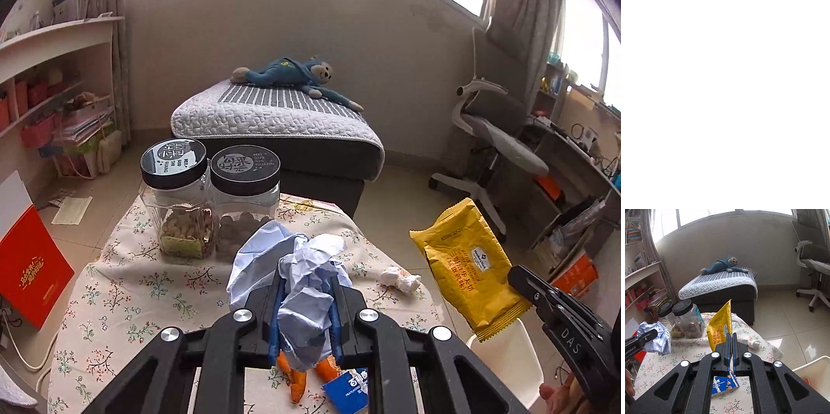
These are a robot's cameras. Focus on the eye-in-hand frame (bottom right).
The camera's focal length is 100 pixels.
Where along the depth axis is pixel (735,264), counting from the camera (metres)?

0.832

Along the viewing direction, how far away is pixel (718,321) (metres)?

0.187

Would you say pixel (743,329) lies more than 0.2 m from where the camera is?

yep

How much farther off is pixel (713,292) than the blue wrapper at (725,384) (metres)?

0.387

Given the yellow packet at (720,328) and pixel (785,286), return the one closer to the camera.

yellow packet at (720,328)

